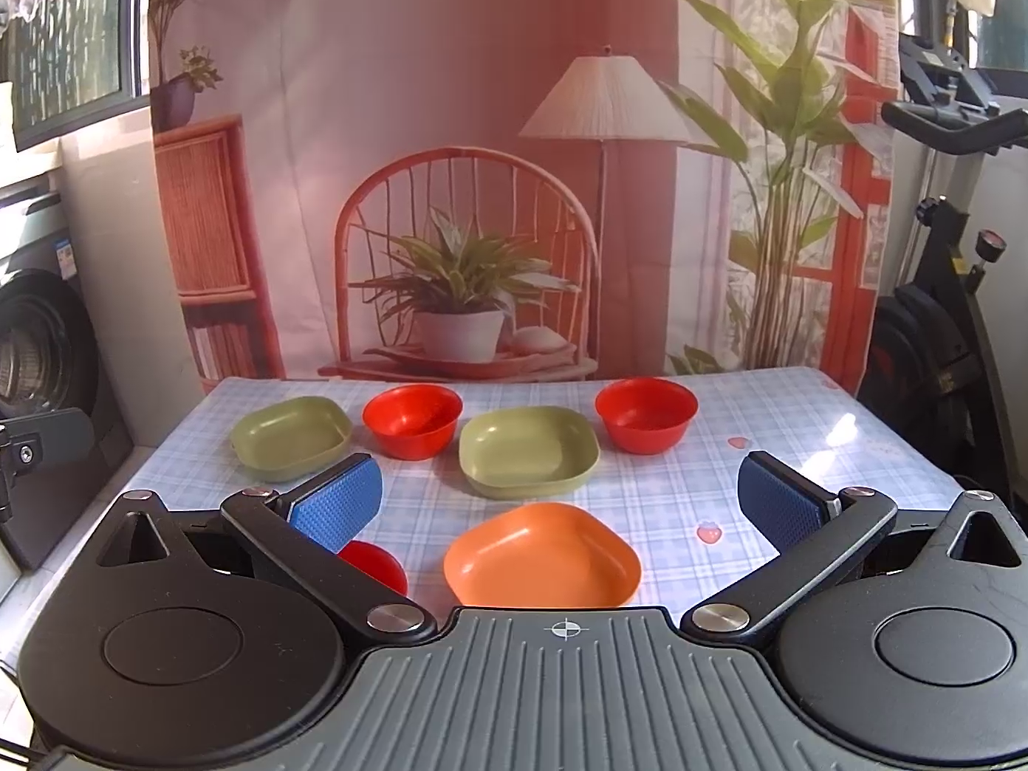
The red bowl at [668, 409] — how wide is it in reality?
4.3 in
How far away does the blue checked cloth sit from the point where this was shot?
21.4 in
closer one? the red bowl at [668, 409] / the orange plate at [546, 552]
The orange plate
